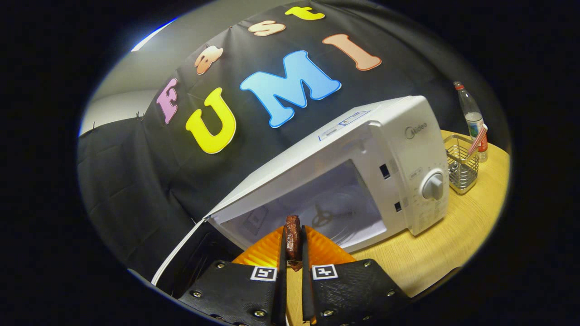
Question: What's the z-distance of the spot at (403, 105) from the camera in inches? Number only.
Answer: 4.0

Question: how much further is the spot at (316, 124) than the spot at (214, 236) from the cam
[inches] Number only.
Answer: 13.5

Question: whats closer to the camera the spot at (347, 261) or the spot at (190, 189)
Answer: spot at (347, 261)

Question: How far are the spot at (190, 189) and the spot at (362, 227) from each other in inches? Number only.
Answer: 35.0

